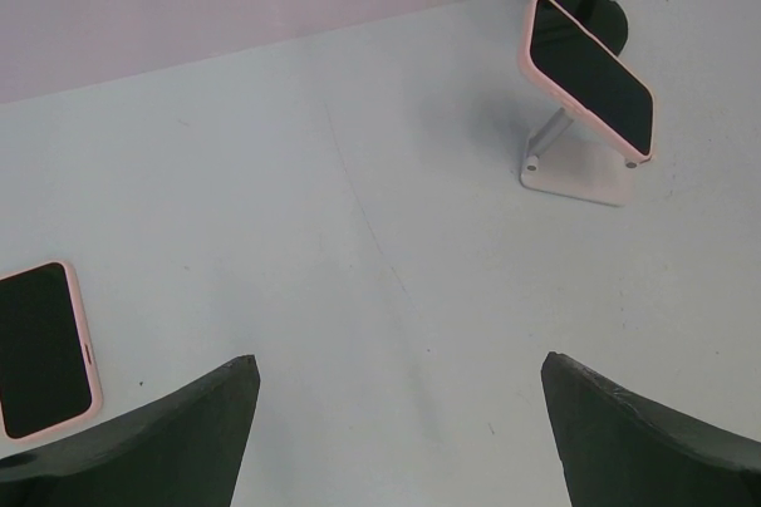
Would tapping the pink phone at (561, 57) from the right move it closer to the middle of the image? Yes.
Which way should the camera turn, left or right, for the pink phone to still be visible after whatever is at the centre of the current view has left the frame? Right.
Would taping a card over the left half of the image leave the white stand at (565, 166) mostly uncovered? Yes.
